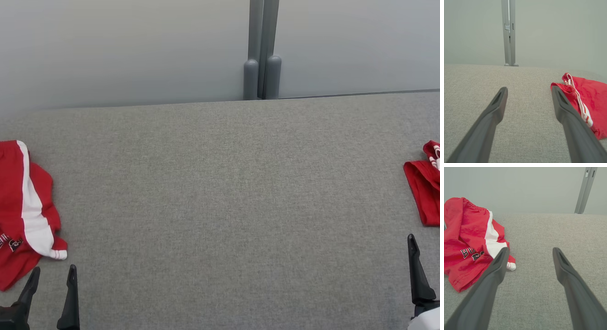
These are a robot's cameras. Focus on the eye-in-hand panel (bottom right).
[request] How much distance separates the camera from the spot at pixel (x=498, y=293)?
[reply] 180mm
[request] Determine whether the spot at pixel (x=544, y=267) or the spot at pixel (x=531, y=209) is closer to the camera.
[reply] the spot at pixel (x=544, y=267)
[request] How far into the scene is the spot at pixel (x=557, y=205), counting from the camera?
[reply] 653mm
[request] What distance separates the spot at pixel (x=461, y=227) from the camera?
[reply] 233mm
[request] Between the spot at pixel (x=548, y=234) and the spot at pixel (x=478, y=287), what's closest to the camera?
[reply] the spot at pixel (x=478, y=287)
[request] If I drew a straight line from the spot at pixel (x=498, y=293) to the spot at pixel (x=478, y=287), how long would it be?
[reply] 122mm
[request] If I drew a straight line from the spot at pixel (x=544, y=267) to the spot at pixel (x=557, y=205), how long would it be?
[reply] 554mm
